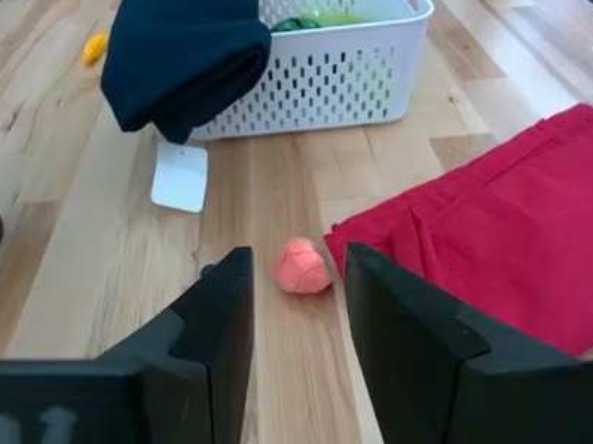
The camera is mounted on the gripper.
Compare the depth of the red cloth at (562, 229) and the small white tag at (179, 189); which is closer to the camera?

The red cloth

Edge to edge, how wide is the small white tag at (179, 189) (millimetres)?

About 34 mm

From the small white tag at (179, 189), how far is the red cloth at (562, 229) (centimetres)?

About 22.9 cm

